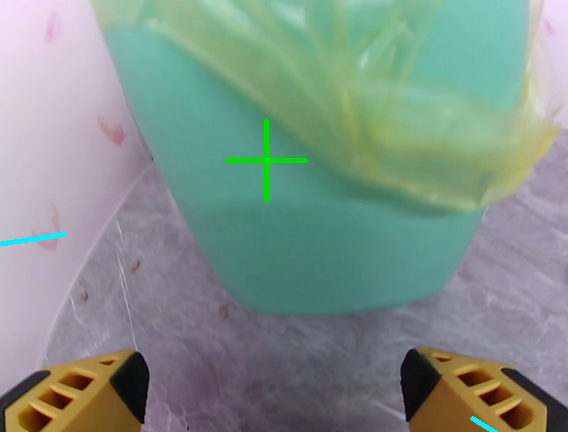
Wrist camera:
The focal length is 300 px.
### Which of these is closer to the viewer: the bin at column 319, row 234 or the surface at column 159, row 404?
It looks like the bin at column 319, row 234 is nearer.

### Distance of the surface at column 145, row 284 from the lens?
The depth is 234 millimetres.

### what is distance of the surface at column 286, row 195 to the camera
Roughly 103 millimetres from the viewpoint.

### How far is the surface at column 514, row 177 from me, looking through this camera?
The depth is 81 millimetres.

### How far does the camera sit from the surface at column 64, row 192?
304 millimetres, roughly.

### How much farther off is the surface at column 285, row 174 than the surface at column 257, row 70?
I'd say 28 millimetres.

